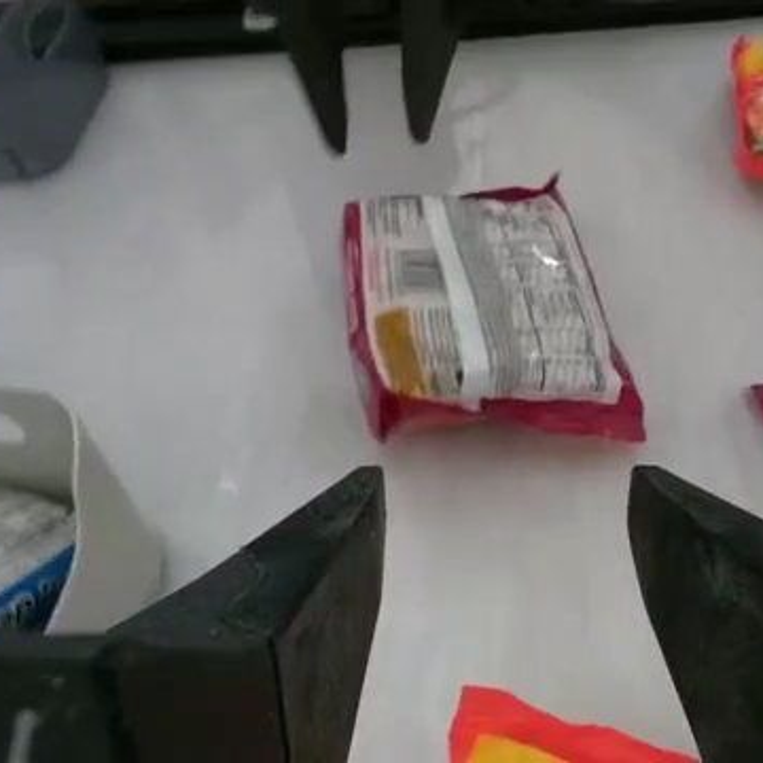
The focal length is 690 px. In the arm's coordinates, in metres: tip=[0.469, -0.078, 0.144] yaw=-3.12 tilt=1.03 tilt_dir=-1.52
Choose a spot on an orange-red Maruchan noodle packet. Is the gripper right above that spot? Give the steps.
Orange-red Maruchan noodle packet: at (562, 730)
Going straight down, the gripper lands at: (508, 701)
Gap right in the picture ≈ 0.015 m
Gap up in the picture ≈ -0.007 m
Picture right, in the arm's axes = (cos(yaw), sin(yaw)) = (cos(-3.12), sin(-3.12)) = (-1.000, -0.022)
Picture up, in the arm's axes = (-sin(yaw), cos(yaw)) = (0.022, -1.000)
Move = gap right · picture right + gap up · picture up = 0.015 · (-1.000, -0.022) + (-0.007) · (0.022, -1.000) = (-0.015, 0.007) m
Target = tip + move = (0.469, -0.078) + (-0.015, 0.007) = (0.454, -0.071) m
Length of the move = √((-0.015)² + 0.007²) = 0.017 m
Lined up (within 0.02 m)? 0.017 < 0.02, so yes
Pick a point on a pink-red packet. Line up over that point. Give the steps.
Pink-red packet: at (484, 308)
Going straight down, the gripper lands at: (508, 701)
Gap right in the picture ≈ -0.002 m
Gap up in the picture ≈ 0.138 m
Picture right, in the arm's axes = (cos(yaw), sin(yaw)) = (cos(-3.12), sin(-3.12)) = (-1.000, -0.022)
Picture up, in the arm's axes = (-sin(yaw), cos(yaw)) = (0.022, -1.000)
Move = gap right · picture right + gap up · picture up = -0.002 · (-1.000, -0.022) + 0.138 · (0.022, -1.000) = (0.005, -0.138) m
Target = tip + move = (0.469, -0.078) + (0.005, -0.138) = (0.474, -0.216) m
Length of the move = √(0.005² + (-0.138)²) = 0.138 m
Already lined up (within 0.02 m)? 0.138 ≥ 0.02, so no
